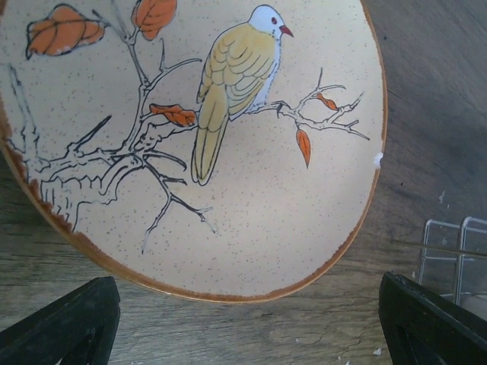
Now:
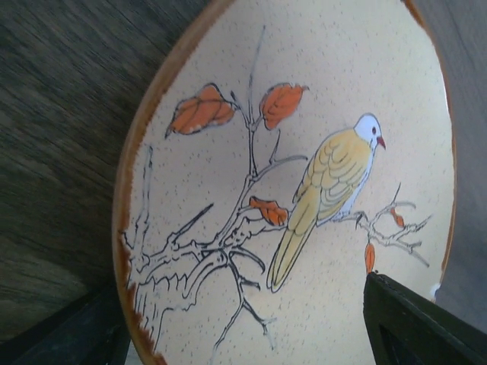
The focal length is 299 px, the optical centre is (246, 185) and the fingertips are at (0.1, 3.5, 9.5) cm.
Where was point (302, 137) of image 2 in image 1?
[189, 41]
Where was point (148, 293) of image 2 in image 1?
[56, 189]
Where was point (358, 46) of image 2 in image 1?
out of view
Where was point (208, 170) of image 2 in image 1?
[95, 86]
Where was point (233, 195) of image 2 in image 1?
[131, 105]
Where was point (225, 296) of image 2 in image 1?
[149, 193]
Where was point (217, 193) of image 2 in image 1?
[112, 106]
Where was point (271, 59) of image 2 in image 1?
out of view
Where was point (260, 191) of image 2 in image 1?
[158, 98]
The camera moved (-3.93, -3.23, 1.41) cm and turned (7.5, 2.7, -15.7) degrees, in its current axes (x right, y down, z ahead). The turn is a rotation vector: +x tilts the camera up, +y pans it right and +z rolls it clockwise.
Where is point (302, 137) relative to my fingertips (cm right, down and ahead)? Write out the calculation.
In image 1: (189, 41)
Lens distortion: small
Corrected for the turn = (189, 41) rotated by (-7.5, -2.7, 15.7) degrees = (212, 74)
Disparity in x = 212 - 302 = -90 px
Pixels from centre = 212 - 246 = -34 px
Depth = (focal length * move right - pixels from centre * move ahead) / disparity = (299 * (-3.93) - (-34) * 1.41) / (-90) = (-1175.07 - (-47.94)) / (-90) = -1127.13 / (-90) = 12.5 cm
Right of the camera = (x - centre x) * depth / focal length = (302 - 246) * 12.5 / 299 = 2.3 cm
Down from the camera = (y - centre y) * depth / focal length = (137 - 185) * 12.5 / 299 = -2.0 cm
From the fingertips = (right, down, depth) - fingertips = (2.3, -2.0, 12.5) - (0.1, 3.5, 9.5) = (2.2, -5.5, 3.0) cm
Between the fingers? no
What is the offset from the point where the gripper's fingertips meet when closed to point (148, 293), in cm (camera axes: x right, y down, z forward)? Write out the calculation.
In image 1: (56, 189)
Lens distortion: small
Corrected for the turn = (56, 189) rotated by (-7.5, -2.7, 15.7) degrees = (37, 173)
Disparity in y = 173 - 293 = -120 px
Pixels from centre = 173 - 185 = -12 px
Depth = (focal length * move down - pixels from centre * move ahead) / disparity = (299 * (-3.23) - (-12) * 1.41) / (-120) = (-965.77 - (-16.92)) / (-120) = -948.85 / (-120) = 7.9 cm
Right of the camera = (x - centre x) * depth / focal length = (148 - 246) * 7.9 / 299 = -2.6 cm
Down from the camera = (y - centre y) * depth / focal length = (293 - 185) * 7.9 / 299 = 2.9 cm
From the fingertips = (right, down, depth) - fingertips = (-2.6, 2.9, 7.9) - (0.1, 3.5, 9.5) = (-2.7, -0.6, -1.6) cm
Between the fingers? maybe
